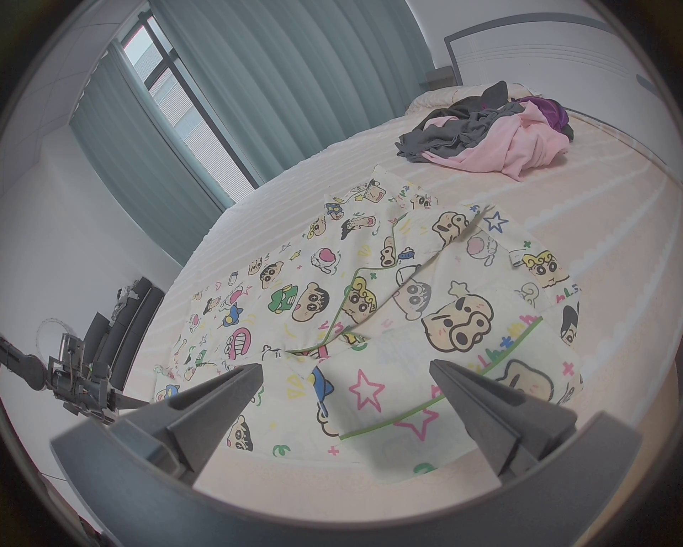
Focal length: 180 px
What's the additional depth of point <212, 272> compared with point <448, 324>?
A) 38 centimetres
B) 20 centimetres
C) 136 centimetres
D) 72 centimetres
Answer: A)
From point <319, 397>, how far is point <433, 297>?
A) 9 centimetres
B) 13 centimetres
Answer: B)
Quick check: how far is point <212, 272> from point <437, 298>?
A) 58 centimetres
B) 157 centimetres
C) 96 centimetres
Answer: A)
Could you work out the distance between point <448, 324> and point <341, 126>?
A) 93 centimetres
B) 159 centimetres
Answer: B)
How far is point <341, 126> from where the picture was taken?
A) 119 centimetres
B) 69 centimetres
C) 206 centimetres
D) 40 centimetres
Answer: A)
In this image, is point <437, 298> over 24 centimetres away from the camera?
A) No
B) Yes
Answer: A)
What's nearer the camera in this picture, point <480, 185> or point <319, 397>?
A) point <319, 397>
B) point <480, 185>
Answer: A)
What's the camera depth reading for point <433, 297>?
A) 29 centimetres
B) 16 centimetres
C) 5 centimetres
D) 9 centimetres
Answer: B)
